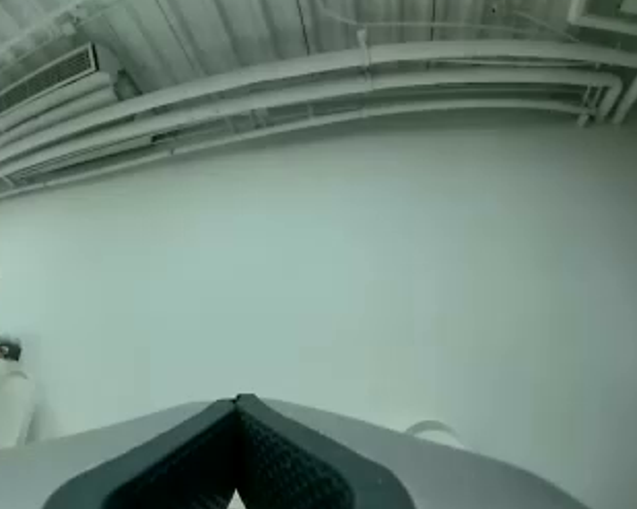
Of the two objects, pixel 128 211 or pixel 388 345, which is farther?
pixel 128 211

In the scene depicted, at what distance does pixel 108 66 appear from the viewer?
1370 millimetres

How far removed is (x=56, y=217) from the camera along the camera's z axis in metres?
1.846

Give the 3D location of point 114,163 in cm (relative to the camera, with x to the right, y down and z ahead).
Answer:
(-144.5, -66.9, 186.9)

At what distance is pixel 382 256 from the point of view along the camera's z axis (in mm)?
1498

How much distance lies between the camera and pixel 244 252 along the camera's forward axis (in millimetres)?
1570

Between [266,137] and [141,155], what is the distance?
0.903 m

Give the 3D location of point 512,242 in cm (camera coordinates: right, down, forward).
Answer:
(93.7, -5.3, 146.8)

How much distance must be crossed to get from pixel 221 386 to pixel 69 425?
956mm

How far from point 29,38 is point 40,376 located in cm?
219.3

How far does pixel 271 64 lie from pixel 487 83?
127.7 cm

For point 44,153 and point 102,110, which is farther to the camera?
point 44,153

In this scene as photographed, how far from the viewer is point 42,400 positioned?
127.2 cm

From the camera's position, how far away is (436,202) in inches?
62.42

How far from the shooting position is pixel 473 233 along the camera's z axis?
1.502 m

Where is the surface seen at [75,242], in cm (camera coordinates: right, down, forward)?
(-165.9, -7.8, 172.0)

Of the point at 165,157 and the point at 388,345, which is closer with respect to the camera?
the point at 388,345

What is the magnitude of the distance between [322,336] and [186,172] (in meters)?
1.339

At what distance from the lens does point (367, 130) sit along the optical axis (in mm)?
1823

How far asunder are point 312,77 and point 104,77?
49.01 inches

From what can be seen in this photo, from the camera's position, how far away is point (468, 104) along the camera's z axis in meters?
1.635
